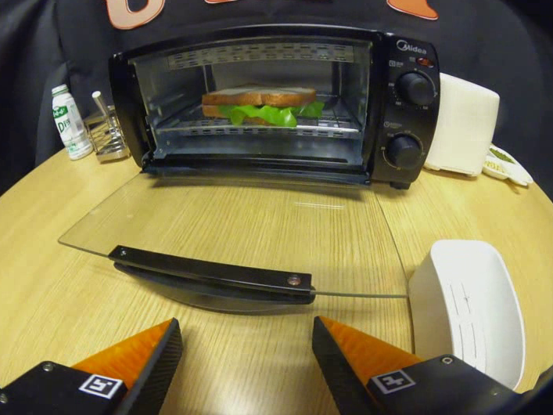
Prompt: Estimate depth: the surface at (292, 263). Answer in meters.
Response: 0.193 m.

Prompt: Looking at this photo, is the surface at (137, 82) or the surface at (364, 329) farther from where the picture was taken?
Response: The surface at (137, 82).

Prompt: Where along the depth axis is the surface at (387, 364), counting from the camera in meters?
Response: 0.082 m.

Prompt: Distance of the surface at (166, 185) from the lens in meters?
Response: 0.280 m.

